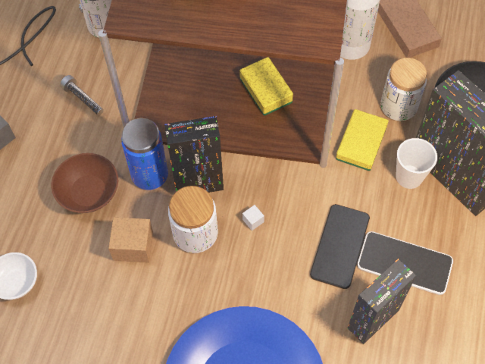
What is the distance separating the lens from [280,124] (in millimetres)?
1530

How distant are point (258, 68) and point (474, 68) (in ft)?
1.330

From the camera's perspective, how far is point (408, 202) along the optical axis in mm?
1466

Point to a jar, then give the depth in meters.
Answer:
(404,89), 1.449 meters

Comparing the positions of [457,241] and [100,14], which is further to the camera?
[100,14]

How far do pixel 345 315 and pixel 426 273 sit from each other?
15.7cm

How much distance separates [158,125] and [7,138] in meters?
0.276

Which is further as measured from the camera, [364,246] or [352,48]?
[352,48]

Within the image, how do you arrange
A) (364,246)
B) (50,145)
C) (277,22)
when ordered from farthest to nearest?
(50,145) → (364,246) → (277,22)

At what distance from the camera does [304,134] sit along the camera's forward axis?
152.0 cm

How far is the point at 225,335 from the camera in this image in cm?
135.1

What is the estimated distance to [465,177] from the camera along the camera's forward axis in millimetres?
1400

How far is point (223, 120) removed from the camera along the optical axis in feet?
5.036

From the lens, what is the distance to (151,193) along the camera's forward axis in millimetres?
1479

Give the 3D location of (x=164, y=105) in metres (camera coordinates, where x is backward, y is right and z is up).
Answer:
(-1.552, -0.147, 0.144)

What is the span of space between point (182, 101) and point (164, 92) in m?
0.039

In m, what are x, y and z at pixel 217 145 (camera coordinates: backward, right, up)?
(-1.334, -0.040, 0.059)

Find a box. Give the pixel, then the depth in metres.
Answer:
(195, 153), 1.345 metres

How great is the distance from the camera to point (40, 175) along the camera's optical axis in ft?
4.916
